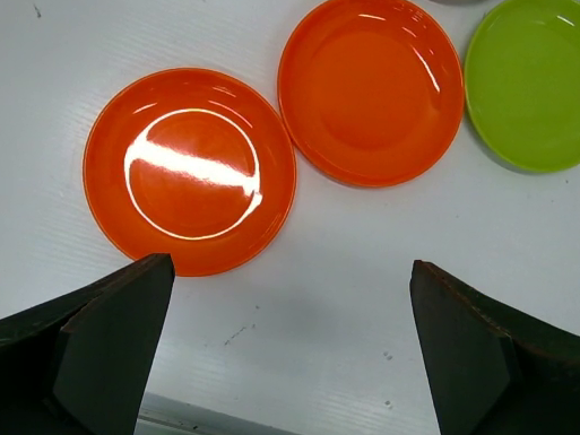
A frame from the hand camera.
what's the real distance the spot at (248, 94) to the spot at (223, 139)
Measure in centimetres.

3.8

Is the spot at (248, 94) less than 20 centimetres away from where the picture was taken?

No

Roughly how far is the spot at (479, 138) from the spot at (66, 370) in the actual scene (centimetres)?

36.4

